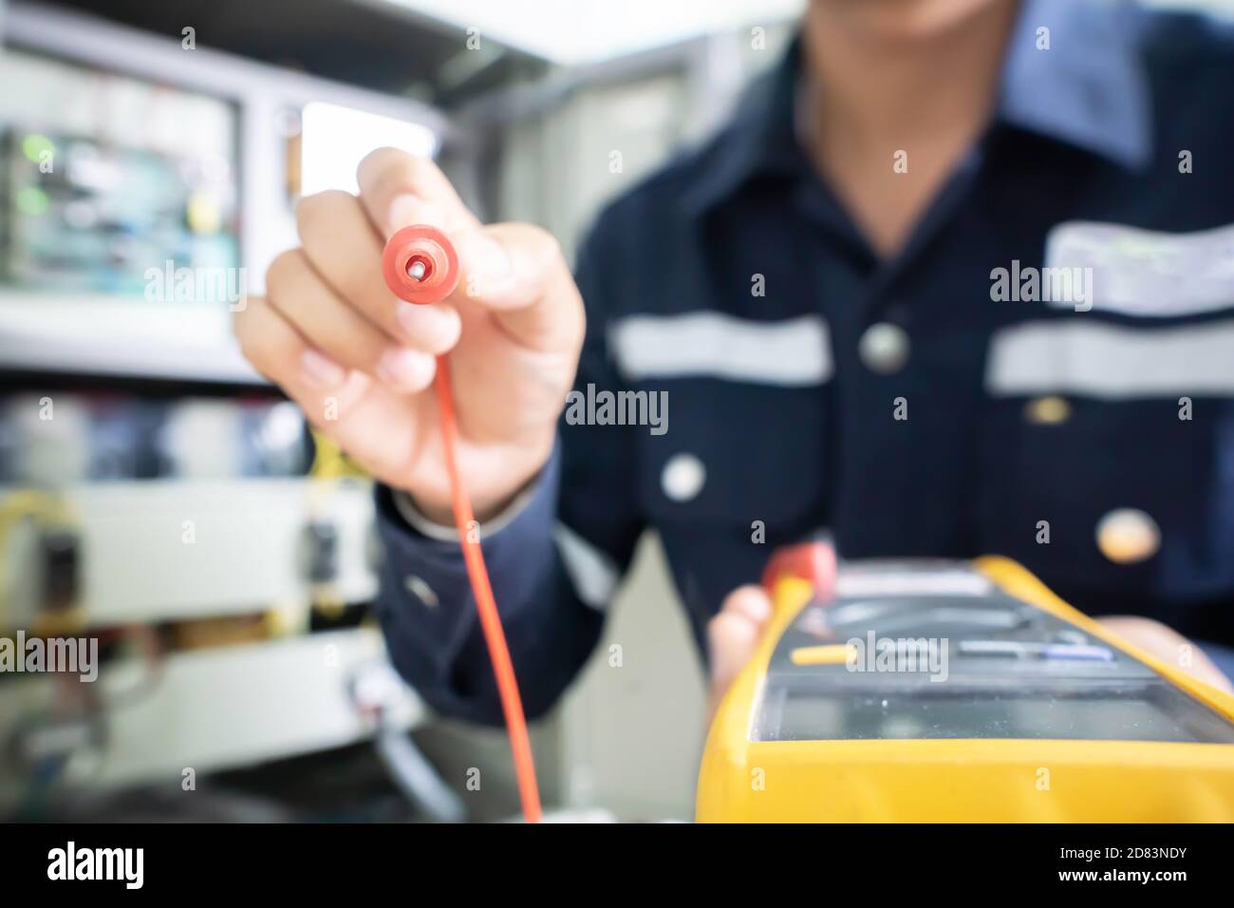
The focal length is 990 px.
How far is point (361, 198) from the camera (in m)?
0.324
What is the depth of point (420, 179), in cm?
31.8
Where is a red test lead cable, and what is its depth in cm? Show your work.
Position in the image: (436, 283)
Endpoints: (411, 229), (534, 822)
Span in pixels = sqrt((534 - 411)**2 + (822 - 229)**2) = 606 px
Real span ~ 18.0 cm
Depth = focal length * real span / span in pixels = 990 * 18.0 / 606 = 29.4 cm
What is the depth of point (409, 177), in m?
0.318
